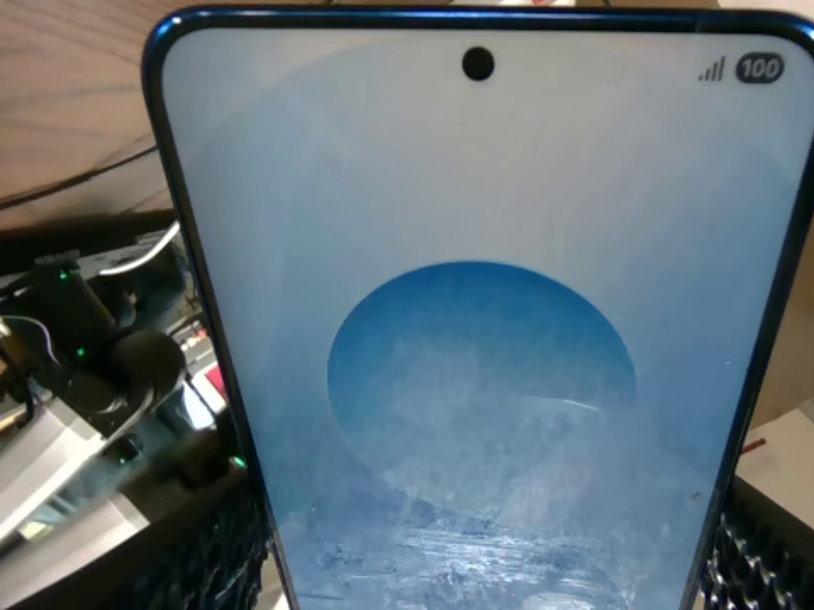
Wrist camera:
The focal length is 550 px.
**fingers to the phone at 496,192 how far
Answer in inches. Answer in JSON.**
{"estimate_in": 2.2}

